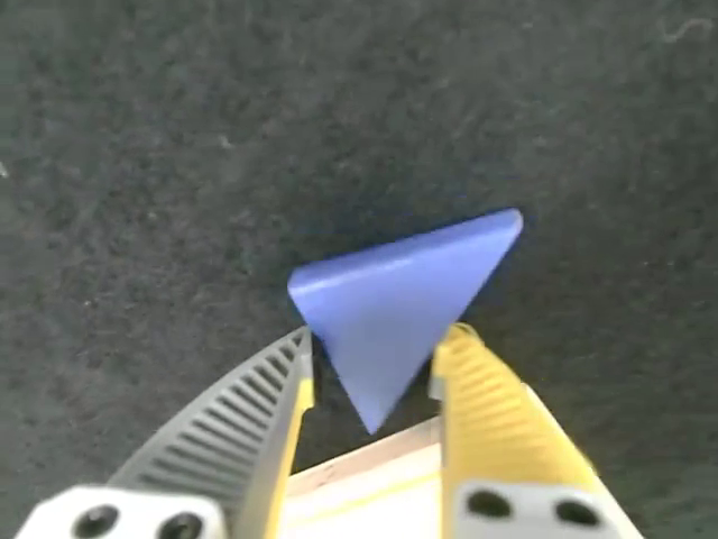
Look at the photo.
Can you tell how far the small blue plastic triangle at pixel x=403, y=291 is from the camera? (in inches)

4.5 inches

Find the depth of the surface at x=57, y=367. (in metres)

0.131 metres

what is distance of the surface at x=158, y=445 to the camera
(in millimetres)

89 millimetres

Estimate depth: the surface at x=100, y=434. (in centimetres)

14.6 centimetres

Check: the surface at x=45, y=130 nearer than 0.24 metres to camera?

yes

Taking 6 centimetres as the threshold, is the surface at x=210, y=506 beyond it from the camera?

yes

